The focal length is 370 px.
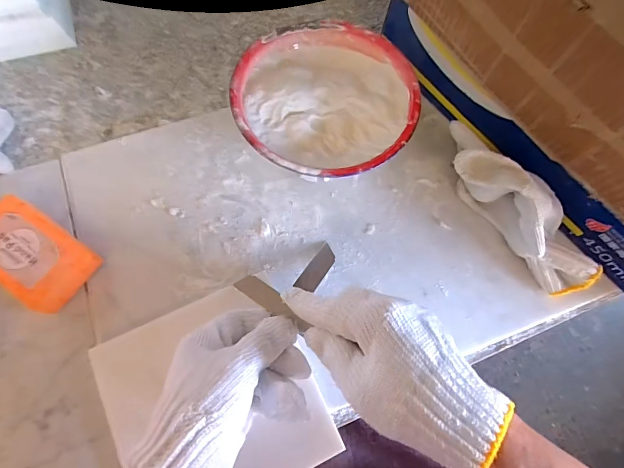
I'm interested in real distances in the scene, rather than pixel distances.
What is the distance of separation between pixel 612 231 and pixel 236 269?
0.316 meters

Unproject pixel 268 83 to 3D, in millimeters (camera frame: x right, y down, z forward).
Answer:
(-41, -142, 349)

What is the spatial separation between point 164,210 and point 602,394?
121.9 centimetres

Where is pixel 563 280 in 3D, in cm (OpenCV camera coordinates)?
(22.1, 4.1, 32.6)

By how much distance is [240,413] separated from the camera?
22.0 centimetres

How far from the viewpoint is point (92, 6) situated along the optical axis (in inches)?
17.05

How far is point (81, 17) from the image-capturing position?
429mm

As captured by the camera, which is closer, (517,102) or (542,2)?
(542,2)

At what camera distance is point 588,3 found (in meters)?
0.218

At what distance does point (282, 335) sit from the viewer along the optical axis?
0.856ft

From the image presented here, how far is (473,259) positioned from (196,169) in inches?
10.80

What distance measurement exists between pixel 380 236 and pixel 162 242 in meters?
0.197

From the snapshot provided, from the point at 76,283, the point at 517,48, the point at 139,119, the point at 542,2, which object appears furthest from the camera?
the point at 139,119

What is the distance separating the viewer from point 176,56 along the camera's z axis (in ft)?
1.346

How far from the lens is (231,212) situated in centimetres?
34.5

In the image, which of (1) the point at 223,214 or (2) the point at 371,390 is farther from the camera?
(1) the point at 223,214

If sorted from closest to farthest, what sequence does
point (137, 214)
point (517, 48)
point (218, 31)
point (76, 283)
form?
point (517, 48), point (76, 283), point (137, 214), point (218, 31)

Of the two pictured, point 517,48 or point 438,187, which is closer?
point 517,48

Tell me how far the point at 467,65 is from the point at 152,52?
0.328m

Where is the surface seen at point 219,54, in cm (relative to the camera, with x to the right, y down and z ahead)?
(-10.4, -20.2, 41.7)

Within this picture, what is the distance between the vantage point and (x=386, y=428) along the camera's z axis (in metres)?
0.212

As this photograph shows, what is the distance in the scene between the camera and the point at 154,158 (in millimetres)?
357

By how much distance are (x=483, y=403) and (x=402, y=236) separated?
16.9 cm
